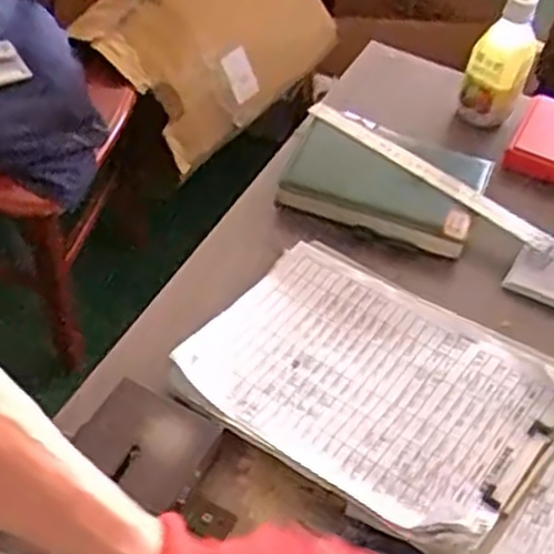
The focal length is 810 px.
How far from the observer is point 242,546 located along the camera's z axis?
16.59 inches

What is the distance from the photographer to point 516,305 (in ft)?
2.667

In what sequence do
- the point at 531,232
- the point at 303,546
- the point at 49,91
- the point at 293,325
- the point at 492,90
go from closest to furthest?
1. the point at 303,546
2. the point at 293,325
3. the point at 531,232
4. the point at 492,90
5. the point at 49,91

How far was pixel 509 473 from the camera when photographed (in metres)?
0.660

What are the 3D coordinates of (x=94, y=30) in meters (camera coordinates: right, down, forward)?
(-0.305, -0.402, 1.396)

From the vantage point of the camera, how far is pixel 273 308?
2.505 feet

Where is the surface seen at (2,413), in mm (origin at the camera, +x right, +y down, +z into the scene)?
(-136, 68, 389)

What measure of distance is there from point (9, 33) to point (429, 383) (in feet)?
3.142

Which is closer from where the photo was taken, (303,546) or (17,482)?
(17,482)

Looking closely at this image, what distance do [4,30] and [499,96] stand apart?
31.33 inches

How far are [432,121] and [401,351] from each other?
398mm

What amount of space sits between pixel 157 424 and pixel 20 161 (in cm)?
66.5

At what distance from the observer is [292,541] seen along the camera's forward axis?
429 millimetres

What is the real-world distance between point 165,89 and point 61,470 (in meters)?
1.042

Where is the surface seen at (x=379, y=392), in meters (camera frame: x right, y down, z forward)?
(0.088, 0.101, 0.705)

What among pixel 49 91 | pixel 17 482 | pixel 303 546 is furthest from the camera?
pixel 49 91

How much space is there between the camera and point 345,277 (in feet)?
2.594

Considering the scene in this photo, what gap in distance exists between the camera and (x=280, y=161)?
0.917 meters

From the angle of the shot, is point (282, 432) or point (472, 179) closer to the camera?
point (282, 432)

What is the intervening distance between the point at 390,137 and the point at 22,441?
0.636m

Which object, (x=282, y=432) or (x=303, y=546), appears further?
(x=282, y=432)

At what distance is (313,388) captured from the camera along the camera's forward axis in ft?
2.327

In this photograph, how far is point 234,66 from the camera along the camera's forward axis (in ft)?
4.761
